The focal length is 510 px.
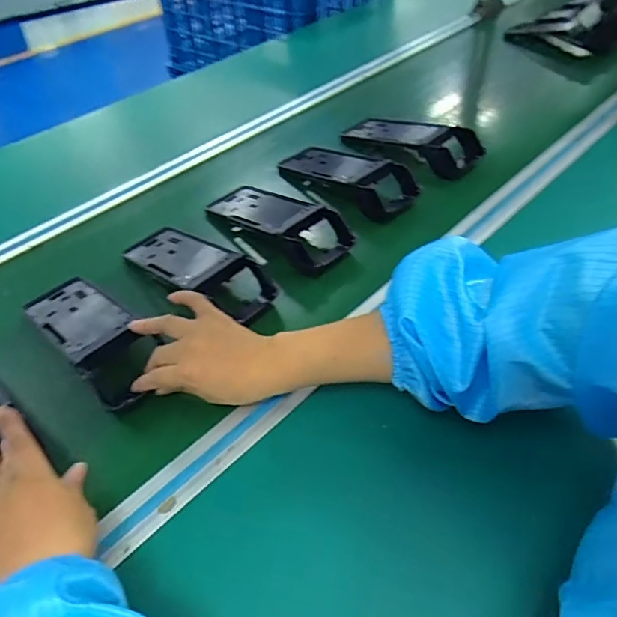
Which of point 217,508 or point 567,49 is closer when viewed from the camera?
point 217,508

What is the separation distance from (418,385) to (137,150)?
0.858 m

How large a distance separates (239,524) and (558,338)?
28.0 centimetres

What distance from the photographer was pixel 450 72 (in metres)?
1.005

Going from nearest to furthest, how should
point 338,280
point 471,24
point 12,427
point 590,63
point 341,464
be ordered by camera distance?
point 12,427 < point 341,464 < point 338,280 < point 590,63 < point 471,24

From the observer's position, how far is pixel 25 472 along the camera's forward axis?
375 millimetres

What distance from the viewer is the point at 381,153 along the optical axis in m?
0.754

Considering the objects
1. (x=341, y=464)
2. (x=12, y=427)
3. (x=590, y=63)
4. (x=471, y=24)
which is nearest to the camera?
(x=12, y=427)

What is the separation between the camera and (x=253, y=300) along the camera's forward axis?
1.939 ft

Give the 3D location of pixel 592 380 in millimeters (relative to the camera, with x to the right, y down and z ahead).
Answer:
(174, 44, 331)

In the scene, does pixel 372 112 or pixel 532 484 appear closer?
pixel 532 484

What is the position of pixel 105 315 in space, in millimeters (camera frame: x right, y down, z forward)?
(-223, 7, 548)

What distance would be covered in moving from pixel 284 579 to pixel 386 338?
0.659 ft

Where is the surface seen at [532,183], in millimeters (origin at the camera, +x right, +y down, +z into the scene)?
(297, -168, 697)

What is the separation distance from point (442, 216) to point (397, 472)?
34.9cm

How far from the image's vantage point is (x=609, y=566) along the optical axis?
27.6cm

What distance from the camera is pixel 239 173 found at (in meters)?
0.806

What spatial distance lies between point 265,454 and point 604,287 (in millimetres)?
293

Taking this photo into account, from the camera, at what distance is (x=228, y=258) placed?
0.590 meters

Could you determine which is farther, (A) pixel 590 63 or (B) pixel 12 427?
(A) pixel 590 63

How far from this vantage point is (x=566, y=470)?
416 millimetres

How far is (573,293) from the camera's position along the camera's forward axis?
340 mm

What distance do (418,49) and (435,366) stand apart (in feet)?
2.905
